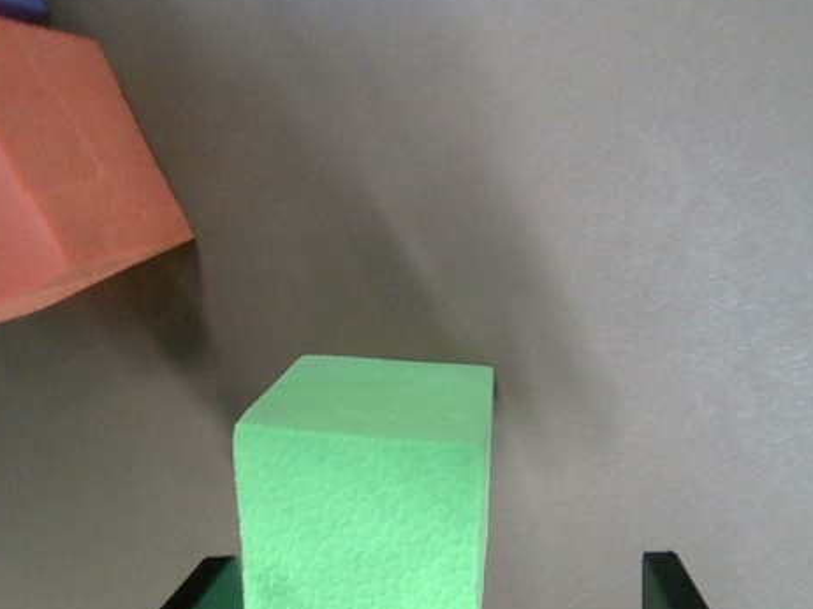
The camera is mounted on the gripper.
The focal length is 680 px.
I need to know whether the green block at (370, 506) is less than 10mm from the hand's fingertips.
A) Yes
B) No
B
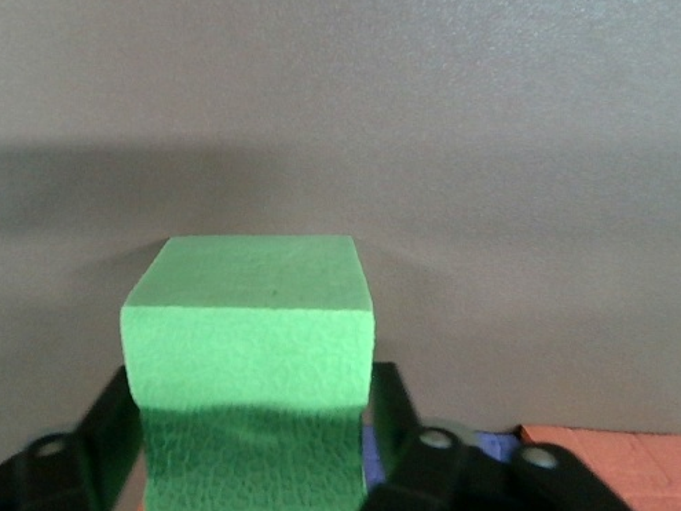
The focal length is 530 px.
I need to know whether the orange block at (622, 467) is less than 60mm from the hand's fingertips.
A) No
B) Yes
A
